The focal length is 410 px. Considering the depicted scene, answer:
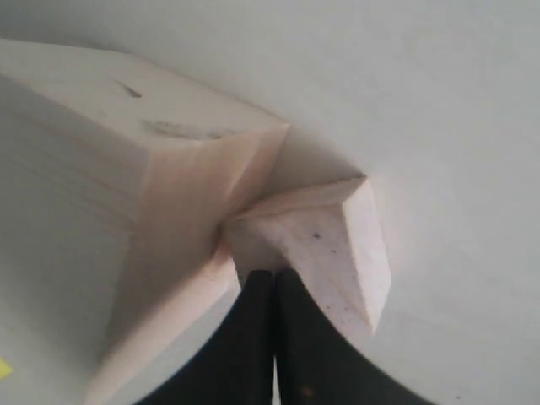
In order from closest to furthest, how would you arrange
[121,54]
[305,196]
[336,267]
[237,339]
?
[237,339]
[336,267]
[305,196]
[121,54]

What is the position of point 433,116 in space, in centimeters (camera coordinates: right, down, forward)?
(5.3, -2.3, 13.4)

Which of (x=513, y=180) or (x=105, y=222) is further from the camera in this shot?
(x=513, y=180)

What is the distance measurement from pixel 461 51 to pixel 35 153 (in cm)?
12.1

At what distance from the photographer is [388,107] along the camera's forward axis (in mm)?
139

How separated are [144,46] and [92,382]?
12.7 cm

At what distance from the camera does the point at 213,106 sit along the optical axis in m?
0.140

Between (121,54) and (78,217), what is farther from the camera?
(121,54)

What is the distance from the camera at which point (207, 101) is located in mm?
144

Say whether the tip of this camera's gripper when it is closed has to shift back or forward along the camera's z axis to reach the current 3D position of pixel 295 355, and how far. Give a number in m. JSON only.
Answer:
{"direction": "back", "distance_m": 0.045}

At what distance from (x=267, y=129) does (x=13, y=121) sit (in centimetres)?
7.2

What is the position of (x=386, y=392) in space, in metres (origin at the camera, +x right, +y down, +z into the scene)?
(0.018, 0.031, 0.063)

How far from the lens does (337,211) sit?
11.2cm

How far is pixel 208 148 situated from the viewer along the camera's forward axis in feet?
0.352

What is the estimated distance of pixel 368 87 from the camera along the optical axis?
14.1 centimetres

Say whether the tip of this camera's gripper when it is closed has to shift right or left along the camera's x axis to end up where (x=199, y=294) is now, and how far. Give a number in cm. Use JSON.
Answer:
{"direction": "left", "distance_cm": 2.6}

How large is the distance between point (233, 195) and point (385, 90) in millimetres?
61

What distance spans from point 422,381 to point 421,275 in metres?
0.042

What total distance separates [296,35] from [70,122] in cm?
8.6

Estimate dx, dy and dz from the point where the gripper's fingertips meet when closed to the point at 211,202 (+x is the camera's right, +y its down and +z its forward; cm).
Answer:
(-1.8, -2.9, 0.3)

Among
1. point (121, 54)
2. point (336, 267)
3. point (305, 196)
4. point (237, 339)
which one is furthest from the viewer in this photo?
point (121, 54)

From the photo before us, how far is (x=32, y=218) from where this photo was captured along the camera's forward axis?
9.8 centimetres

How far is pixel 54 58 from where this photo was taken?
0.130m

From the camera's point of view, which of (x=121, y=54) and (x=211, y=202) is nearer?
(x=211, y=202)

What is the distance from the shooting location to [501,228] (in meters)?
0.133

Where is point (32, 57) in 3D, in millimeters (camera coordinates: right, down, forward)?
(-69, -37, 122)

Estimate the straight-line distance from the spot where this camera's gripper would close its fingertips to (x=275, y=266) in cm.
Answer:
1.1
